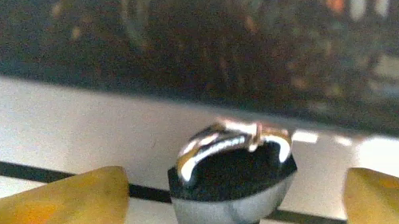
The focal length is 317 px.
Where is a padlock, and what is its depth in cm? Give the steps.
Pixel: (228, 202)
Edge pixels: (169, 182), (296, 166)
Apparent span = √((296 - 169)² + (182 - 166)²) = 128 px
Physical span ≈ 3.5 cm
Distance = focal length × physical span / apparent span = 317 × 3.5 / 128 = 8.7 cm
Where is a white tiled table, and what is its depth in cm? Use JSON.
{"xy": [73, 123], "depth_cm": 9.5}
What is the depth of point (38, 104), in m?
0.093
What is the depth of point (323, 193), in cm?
10.8
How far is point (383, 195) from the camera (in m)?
0.073
